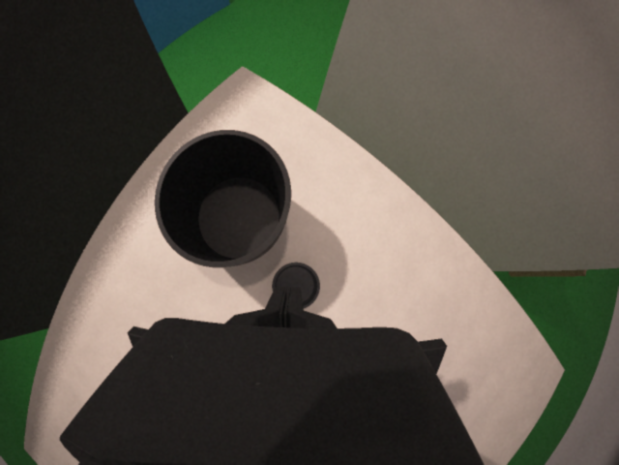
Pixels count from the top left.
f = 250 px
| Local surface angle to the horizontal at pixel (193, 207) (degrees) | 86 degrees |
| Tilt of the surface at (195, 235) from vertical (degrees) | 4 degrees |
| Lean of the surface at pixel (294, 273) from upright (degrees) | 90 degrees |
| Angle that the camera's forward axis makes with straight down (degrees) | 10 degrees |
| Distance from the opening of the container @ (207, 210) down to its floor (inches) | 4.0 inches |
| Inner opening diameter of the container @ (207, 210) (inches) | 4.1 inches |
